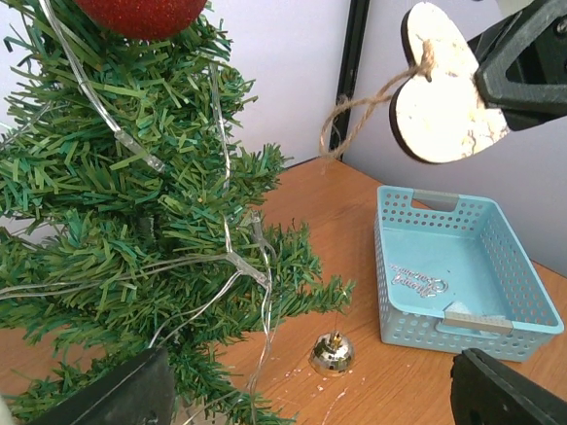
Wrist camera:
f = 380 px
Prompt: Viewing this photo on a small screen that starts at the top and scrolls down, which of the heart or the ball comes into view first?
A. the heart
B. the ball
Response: B

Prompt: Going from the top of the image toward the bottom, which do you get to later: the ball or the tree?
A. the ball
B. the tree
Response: B

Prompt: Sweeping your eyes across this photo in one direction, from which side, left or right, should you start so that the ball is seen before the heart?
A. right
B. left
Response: B

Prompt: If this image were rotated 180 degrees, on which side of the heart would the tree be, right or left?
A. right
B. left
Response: A

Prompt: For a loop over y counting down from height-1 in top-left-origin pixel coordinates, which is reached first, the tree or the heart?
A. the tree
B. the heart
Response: A

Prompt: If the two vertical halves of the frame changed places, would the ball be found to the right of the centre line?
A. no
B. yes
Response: B

